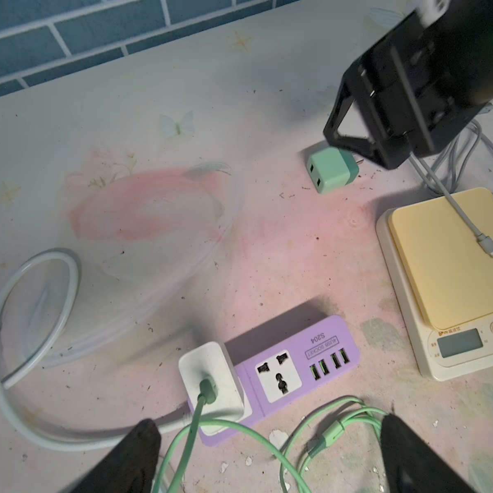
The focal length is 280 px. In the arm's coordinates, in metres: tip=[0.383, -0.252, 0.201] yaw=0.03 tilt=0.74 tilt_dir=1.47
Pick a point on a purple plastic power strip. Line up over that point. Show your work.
Purple plastic power strip: at (293, 367)
Spot straight below the gripper: (249, 373)
Error right in the picture ≈ 0.040 m
Error up in the picture ≈ 0.005 m
Picture right, in the arm's axes = (cos(yaw), sin(yaw)) = (cos(0.03), sin(0.03)) = (1.000, 0.030)
Picture up, in the arm's axes = (-sin(yaw), cos(yaw)) = (-0.030, 1.000)
Move = error right × picture right + error up × picture up = 0.040 × (1.000, 0.030) + 0.005 × (-0.030, 1.000) = (0.040, 0.006) m
Goal = tip + move = (0.383, -0.252) + (0.040, 0.006) = (0.423, -0.246) m
Length of the move = √(0.040² + 0.006²) = 0.040 m
Lined up to begin with (within 0.02 m)? 0.040 ≥ 0.02, so no
